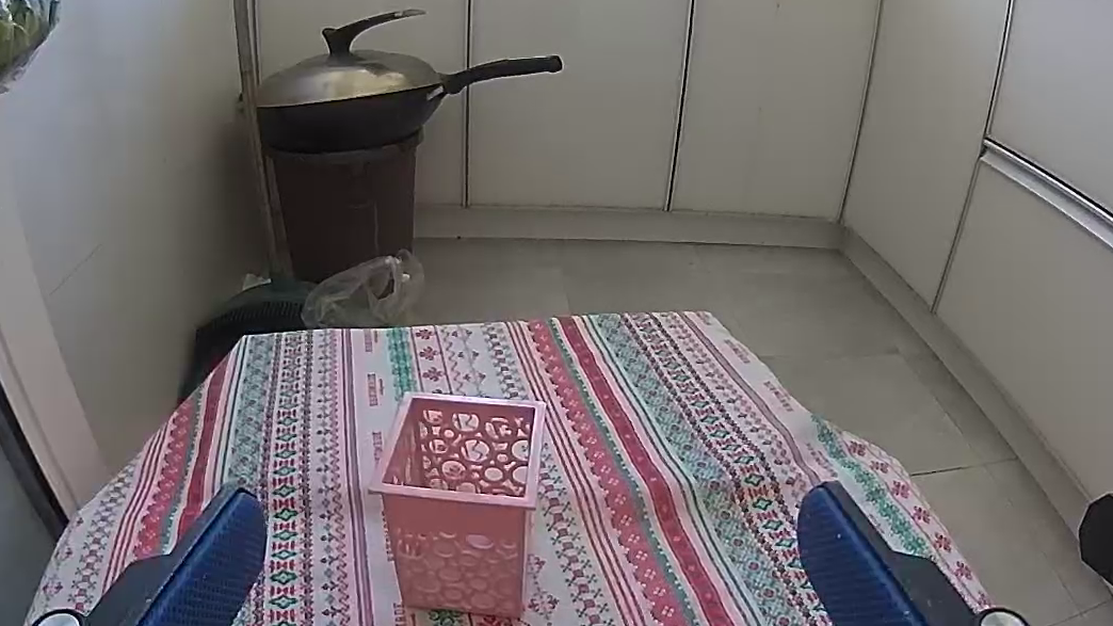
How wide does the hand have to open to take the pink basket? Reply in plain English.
2.9 in
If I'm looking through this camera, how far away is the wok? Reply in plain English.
Maybe 33.0 in.
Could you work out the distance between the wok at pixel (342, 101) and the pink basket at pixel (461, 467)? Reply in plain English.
25.1 in
